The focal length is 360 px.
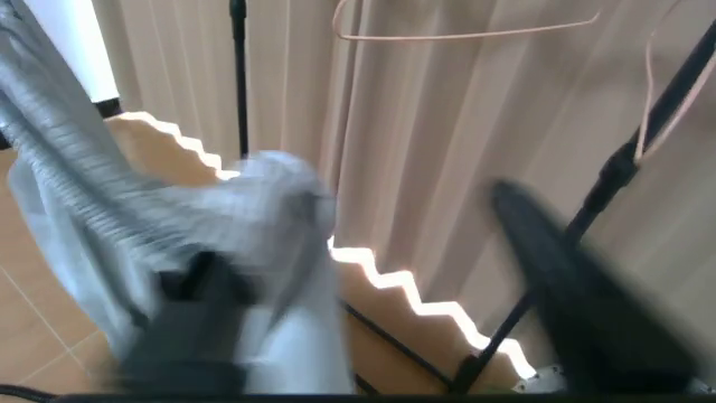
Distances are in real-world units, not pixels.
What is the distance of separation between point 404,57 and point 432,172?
0.931ft

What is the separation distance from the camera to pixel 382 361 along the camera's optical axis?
38.59 inches

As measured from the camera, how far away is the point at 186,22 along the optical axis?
1.029m

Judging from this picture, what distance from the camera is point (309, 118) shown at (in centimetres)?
100.3

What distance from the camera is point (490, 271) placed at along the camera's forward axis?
992 millimetres

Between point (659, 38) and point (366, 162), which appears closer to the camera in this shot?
point (659, 38)

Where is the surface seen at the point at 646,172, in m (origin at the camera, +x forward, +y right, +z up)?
(0.680, 0.548, 0.055)

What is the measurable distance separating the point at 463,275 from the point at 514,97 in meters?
0.537

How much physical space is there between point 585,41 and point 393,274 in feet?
2.673

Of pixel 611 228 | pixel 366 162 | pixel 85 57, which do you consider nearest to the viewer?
pixel 611 228

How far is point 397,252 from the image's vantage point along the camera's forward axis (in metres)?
1.133

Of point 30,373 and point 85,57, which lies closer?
point 30,373

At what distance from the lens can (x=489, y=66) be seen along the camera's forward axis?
702 mm

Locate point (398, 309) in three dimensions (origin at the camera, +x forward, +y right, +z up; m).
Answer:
(1.097, 0.127, -0.325)

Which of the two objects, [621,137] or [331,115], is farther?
[331,115]

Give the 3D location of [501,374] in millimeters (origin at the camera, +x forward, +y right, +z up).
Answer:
(974, 392, -467)

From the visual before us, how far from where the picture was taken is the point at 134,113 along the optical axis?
152.0cm

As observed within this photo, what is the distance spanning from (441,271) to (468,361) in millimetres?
254

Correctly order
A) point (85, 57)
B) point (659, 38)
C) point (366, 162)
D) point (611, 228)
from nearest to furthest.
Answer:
1. point (659, 38)
2. point (611, 228)
3. point (366, 162)
4. point (85, 57)

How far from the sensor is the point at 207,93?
1172mm

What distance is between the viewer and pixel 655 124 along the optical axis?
1.228ft

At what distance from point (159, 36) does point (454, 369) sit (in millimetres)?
1331

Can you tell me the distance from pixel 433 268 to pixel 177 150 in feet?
3.645
